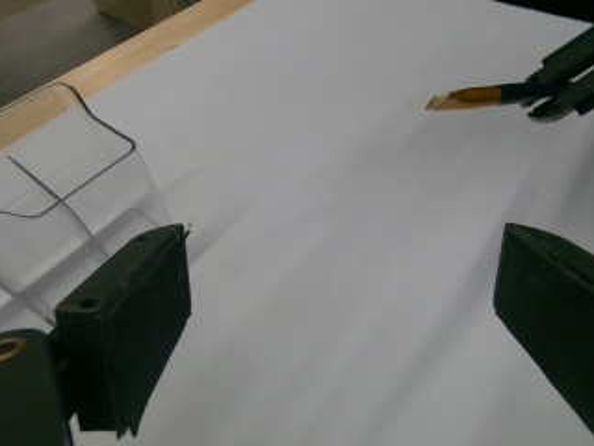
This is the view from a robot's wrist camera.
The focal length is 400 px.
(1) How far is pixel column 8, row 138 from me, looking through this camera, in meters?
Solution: Looks like 0.205 m.
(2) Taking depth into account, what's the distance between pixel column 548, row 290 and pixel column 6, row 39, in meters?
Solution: They're about 2.198 m apart.
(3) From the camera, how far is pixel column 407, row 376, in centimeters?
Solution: I'd say 20.8 cm.
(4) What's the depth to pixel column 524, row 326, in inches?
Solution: Depth: 3.4 in.
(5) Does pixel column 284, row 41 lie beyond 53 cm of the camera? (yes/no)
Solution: no
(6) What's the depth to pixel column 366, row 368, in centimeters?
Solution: Roughly 21.2 cm from the viewpoint.
